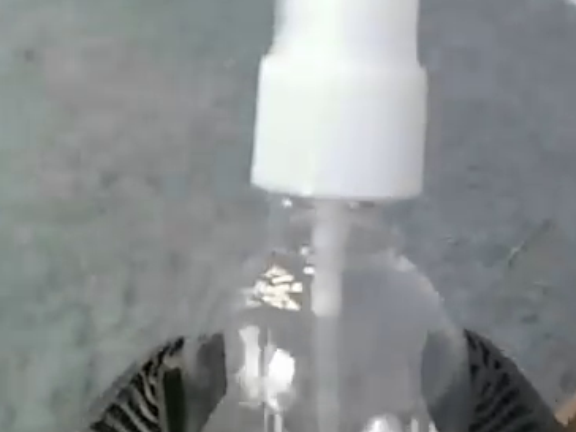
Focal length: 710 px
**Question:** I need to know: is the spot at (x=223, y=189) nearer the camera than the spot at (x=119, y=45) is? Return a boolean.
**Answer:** True

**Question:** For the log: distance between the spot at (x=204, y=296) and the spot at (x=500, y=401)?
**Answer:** 9.2 inches.

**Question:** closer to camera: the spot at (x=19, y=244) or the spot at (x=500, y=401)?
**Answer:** The spot at (x=500, y=401).

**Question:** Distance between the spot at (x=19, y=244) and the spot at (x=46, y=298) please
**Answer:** 1.4 inches.

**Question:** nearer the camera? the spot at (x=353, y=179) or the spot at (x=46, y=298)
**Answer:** The spot at (x=353, y=179).

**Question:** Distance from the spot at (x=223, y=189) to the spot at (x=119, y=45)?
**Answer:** 5.0 inches.

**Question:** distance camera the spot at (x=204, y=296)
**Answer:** 12.9 inches.

